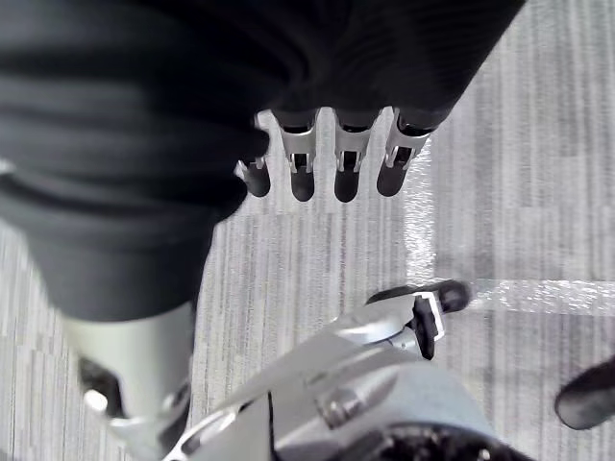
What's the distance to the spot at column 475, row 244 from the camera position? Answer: Roughly 548 mm.
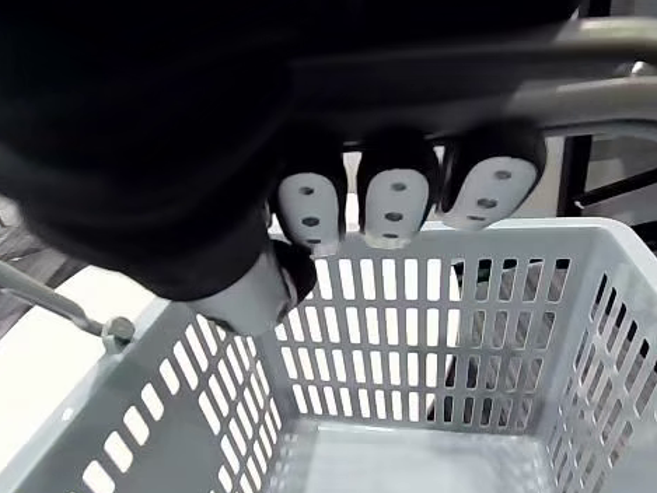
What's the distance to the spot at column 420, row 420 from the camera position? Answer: Roughly 332 mm.
